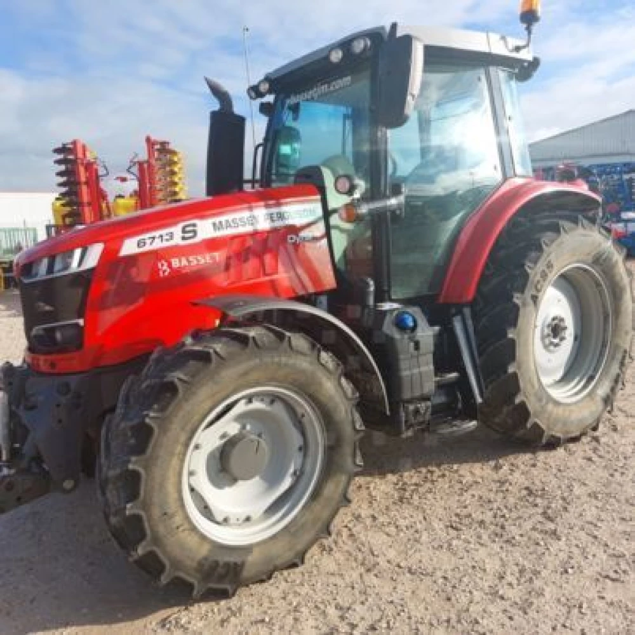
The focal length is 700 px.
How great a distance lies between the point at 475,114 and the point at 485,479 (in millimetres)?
2117

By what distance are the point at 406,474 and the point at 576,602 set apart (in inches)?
56.1

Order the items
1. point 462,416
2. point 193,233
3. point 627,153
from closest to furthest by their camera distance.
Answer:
point 193,233 → point 462,416 → point 627,153

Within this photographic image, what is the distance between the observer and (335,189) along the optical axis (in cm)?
373

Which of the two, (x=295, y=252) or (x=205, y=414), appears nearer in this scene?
(x=205, y=414)

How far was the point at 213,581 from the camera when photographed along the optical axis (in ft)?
9.37

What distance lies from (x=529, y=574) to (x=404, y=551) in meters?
0.56

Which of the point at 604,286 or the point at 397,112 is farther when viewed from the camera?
the point at 604,286

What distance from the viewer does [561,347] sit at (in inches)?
175

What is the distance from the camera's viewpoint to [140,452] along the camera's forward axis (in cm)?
270

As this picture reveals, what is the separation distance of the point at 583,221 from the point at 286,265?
6.49ft

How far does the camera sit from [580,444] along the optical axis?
4.33 metres

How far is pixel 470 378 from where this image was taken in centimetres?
391

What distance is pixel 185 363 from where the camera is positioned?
2811 mm

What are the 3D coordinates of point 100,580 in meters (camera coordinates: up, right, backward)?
(-1.18, -0.98, -3.13)

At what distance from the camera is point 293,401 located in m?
3.12

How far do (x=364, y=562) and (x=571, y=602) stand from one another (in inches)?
34.6

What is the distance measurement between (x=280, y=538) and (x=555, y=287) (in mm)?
2462

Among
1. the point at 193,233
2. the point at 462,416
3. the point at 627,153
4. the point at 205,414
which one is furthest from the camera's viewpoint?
the point at 627,153

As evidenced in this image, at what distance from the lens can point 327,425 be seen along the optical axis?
3.17 metres

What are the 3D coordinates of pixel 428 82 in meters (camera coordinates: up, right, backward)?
(1.31, 0.62, -3.87)

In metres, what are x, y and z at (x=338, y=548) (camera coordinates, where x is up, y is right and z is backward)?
(-1.08, 0.10, -3.24)

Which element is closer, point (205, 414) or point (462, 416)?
point (205, 414)
